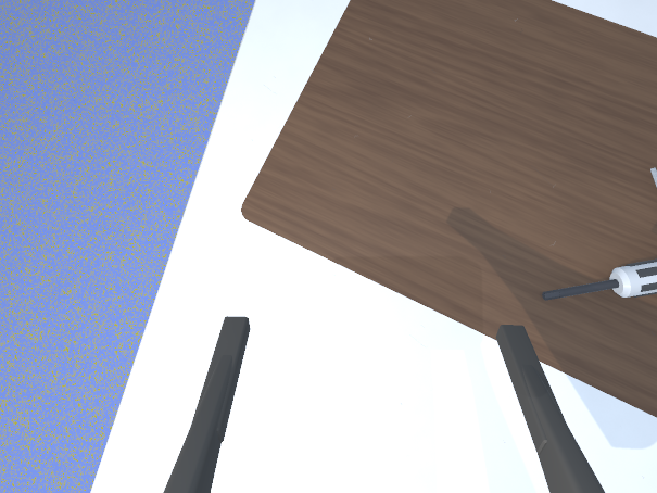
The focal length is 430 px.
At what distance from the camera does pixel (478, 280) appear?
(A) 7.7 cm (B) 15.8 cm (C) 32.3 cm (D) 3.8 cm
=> C
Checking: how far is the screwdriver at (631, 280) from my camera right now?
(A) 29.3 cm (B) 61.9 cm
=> A
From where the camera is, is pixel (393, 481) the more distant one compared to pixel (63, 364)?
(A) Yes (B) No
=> B
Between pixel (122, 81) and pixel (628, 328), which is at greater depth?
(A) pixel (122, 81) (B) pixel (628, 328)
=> A
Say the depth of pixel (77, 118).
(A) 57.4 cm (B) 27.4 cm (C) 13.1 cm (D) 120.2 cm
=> D
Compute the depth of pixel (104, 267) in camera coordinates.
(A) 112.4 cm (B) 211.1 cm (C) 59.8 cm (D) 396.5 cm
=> A
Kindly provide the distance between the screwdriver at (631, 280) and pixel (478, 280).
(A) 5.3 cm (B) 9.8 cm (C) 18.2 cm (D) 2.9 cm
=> B
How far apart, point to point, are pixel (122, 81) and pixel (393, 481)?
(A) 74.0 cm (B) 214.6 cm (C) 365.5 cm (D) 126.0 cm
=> D
